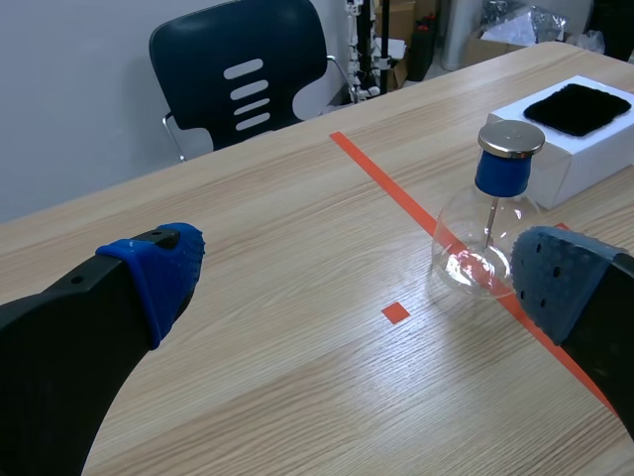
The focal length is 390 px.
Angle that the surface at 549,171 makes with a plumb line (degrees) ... 2
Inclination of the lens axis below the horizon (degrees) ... 45
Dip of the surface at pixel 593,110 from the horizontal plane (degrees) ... 5
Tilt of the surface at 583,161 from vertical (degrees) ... 0
